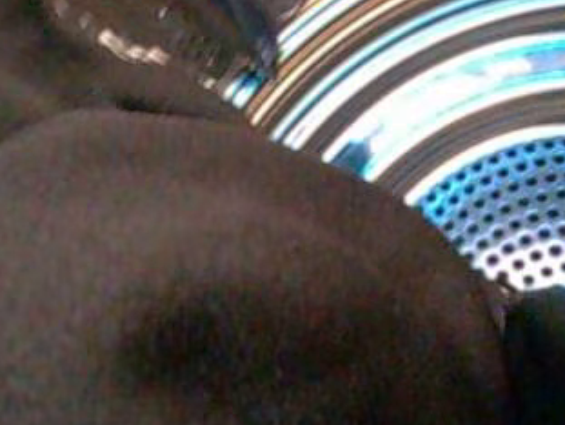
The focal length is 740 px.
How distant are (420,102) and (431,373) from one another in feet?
1.423

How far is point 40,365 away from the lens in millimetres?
57

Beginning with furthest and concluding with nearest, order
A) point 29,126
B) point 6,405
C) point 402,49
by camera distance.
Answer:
point 402,49 → point 29,126 → point 6,405

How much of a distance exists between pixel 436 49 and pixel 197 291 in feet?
1.481

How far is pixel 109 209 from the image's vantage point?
64mm

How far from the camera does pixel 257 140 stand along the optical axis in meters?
0.078

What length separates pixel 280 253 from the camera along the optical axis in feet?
0.223

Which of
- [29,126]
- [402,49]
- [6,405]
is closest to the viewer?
[6,405]

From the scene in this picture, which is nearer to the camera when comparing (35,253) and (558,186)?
(35,253)

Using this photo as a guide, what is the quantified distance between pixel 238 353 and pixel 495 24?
46.3 cm

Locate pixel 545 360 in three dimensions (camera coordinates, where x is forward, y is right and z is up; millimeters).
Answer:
(76, 28, -16)

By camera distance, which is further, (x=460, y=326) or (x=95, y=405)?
(x=460, y=326)

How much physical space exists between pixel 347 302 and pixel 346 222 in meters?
0.011

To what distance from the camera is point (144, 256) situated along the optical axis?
0.201ft

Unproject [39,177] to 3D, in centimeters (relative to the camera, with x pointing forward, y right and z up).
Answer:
(6.5, -2.1, 0.3)

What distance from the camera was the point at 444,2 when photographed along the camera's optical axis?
47.8 cm

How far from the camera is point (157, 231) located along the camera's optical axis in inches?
2.51

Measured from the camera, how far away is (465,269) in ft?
0.291

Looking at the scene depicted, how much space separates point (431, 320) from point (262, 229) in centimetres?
2.2

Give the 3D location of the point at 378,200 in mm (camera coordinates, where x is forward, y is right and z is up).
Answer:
(83, 11, 1)

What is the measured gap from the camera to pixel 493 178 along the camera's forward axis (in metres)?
0.500

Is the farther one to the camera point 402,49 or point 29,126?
point 402,49
